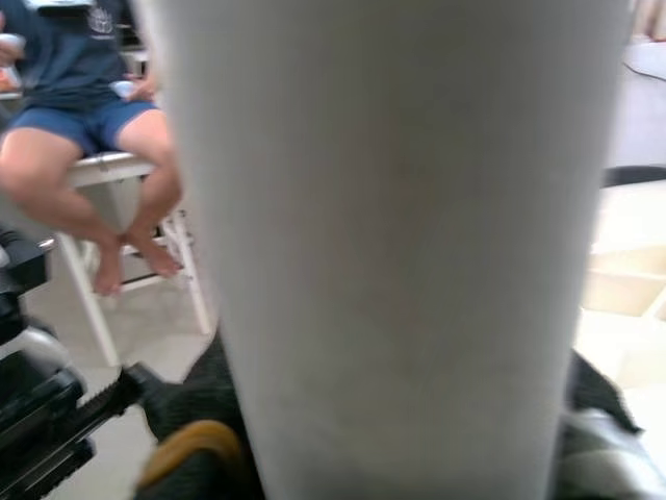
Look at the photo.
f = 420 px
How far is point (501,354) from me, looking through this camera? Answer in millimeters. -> 57 millimeters
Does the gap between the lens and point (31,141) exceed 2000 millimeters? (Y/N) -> N
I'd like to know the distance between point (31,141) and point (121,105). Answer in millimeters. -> 211 millimeters
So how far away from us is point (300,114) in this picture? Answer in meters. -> 0.047 meters
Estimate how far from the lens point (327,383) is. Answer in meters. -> 0.061 meters
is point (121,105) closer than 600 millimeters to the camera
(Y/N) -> N
